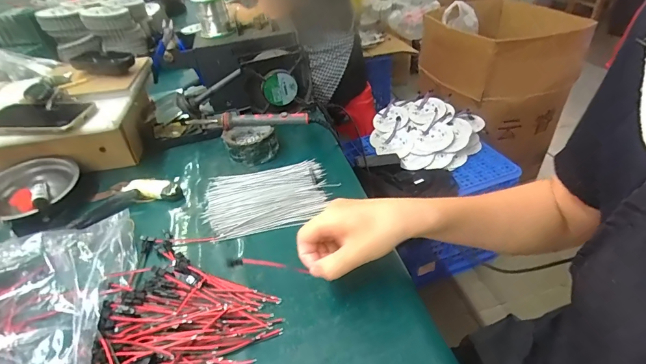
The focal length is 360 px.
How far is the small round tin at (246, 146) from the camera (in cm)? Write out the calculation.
Edge pixels: (223, 142), (279, 142)
True span ≈ 9.1 cm
Span in pixels = 279 − 223 = 56 px
Depth = focal length × true span / span in pixels = 360 × 9.1 / 56 = 58.5 cm
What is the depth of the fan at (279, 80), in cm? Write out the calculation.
Edge pixels: (244, 82), (310, 82)
True span ≈ 11.9 cm
Span in pixels = 310 − 244 = 66 px
Depth = focal length × true span / span in pixels = 360 × 11.9 / 66 = 64.9 cm
